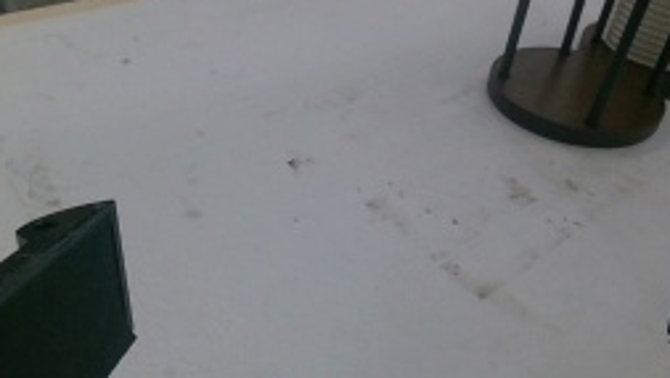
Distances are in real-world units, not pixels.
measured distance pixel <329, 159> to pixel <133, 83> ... 14 cm
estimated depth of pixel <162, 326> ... 22 cm
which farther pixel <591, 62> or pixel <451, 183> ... pixel <591, 62>
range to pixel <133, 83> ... 36 cm
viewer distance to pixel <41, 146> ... 30 cm
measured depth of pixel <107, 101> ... 34 cm
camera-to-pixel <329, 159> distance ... 30 cm
